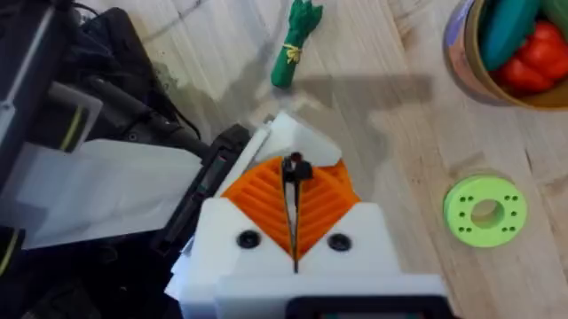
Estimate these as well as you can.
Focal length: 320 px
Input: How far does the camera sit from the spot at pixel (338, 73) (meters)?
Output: 0.384 m
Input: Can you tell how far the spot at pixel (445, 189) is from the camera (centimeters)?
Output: 39.9 cm
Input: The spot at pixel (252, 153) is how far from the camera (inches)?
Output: 8.4 in
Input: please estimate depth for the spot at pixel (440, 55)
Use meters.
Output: 0.367 m
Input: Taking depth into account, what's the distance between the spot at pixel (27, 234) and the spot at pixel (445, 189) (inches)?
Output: 15.8 in
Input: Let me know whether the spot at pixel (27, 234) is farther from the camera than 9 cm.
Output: yes
